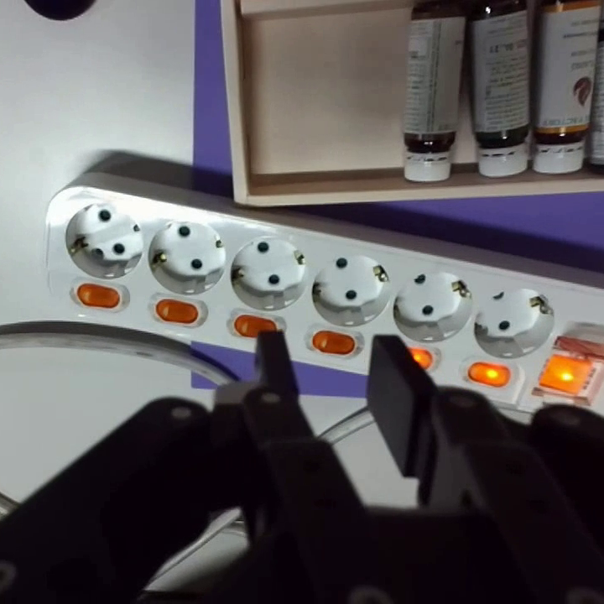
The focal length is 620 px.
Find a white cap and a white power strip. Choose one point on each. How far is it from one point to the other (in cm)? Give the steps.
White cap: at (428, 166), depth ≈ 29.8 cm
White power strip: at (193, 269), depth ≈ 32.6 cm
Offset across the image ≈ 12.5 cm
Depth offset = 32.6 − 29.8 = 2.8 cm
Straight-line distance = √(offset across the image² + depth offset²) = √(12.5² + 2.8²) = 12.8 cm
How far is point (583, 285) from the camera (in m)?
0.299
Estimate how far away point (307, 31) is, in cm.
29.5
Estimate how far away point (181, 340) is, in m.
0.371
